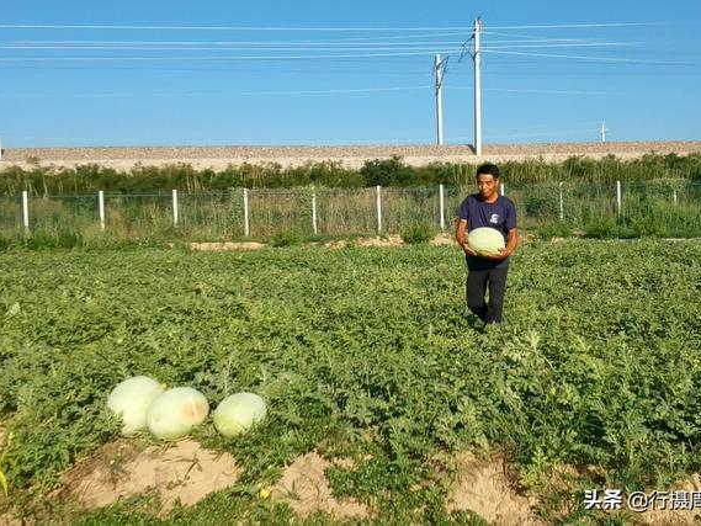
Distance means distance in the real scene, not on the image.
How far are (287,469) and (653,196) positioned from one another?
23442 mm

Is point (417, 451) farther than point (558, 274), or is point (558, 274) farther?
point (558, 274)

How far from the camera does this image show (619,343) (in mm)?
5740

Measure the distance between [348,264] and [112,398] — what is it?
8.51 m

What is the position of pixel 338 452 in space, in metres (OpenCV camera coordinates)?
(-0.07, 1.07, 3.98)

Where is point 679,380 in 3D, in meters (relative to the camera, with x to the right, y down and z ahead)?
(2.07, 0.74, 4.43)

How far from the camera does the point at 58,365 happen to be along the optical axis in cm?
543

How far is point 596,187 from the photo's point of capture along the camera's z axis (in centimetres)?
2479

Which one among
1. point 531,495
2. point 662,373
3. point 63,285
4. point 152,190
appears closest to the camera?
point 531,495

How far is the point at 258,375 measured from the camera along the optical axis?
4.99 meters

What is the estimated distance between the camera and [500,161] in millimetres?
43883

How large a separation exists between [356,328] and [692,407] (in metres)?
3.03

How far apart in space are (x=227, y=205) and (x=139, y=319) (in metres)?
16.0

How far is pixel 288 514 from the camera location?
139 inches

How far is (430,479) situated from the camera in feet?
12.2

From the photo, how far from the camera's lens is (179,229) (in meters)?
21.9

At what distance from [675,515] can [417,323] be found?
11.6ft

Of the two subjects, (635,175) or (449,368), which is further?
(635,175)

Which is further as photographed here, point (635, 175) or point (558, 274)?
point (635, 175)

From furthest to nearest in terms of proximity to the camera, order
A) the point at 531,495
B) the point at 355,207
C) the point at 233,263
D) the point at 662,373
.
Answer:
the point at 355,207
the point at 233,263
the point at 662,373
the point at 531,495

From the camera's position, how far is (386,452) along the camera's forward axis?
3.96 metres

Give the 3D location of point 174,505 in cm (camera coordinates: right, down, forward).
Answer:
(-92, 127, 368)

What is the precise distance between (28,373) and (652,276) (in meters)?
8.24
